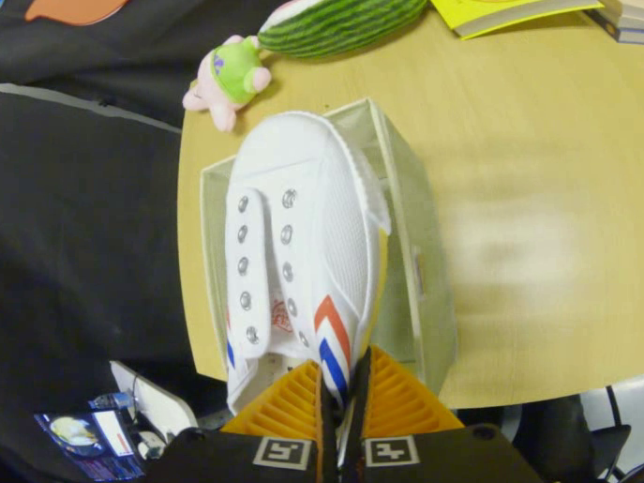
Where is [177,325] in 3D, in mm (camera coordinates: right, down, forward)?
(-599, 394, 1128)

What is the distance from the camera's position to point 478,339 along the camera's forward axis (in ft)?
0.947

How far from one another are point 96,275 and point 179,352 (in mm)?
504

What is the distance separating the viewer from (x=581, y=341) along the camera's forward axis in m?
0.223

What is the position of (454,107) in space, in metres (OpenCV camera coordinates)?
(0.155, -0.184, 0.310)

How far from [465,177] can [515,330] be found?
0.655ft

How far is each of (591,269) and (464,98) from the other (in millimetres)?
266

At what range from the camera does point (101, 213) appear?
0.900m

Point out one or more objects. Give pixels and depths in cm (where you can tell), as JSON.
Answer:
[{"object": "clear storage box", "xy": [413, 249]}, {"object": "small pink plush toy", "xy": [229, 78]}, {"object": "white sneaker", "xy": [296, 240]}, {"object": "light wooden table", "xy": [577, 202], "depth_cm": 23.5}, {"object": "watermelon-slice plush", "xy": [349, 11]}]

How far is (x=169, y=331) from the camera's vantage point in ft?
3.644

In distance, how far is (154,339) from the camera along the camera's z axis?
1.077m

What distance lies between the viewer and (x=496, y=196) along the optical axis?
0.942 ft

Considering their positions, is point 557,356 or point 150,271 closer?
point 557,356

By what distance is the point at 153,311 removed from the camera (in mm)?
1072

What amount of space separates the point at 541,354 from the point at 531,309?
64 millimetres

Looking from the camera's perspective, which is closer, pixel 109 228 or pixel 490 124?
pixel 490 124

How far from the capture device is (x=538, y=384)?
0.244 m
